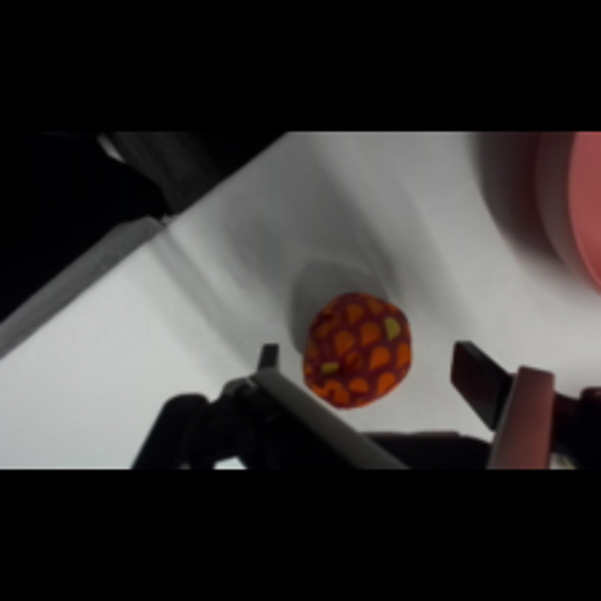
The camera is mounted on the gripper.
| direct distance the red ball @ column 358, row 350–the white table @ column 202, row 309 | 112 millimeters |
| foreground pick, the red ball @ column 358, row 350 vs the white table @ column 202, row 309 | the red ball |
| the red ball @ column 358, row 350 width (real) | 56 millimeters |
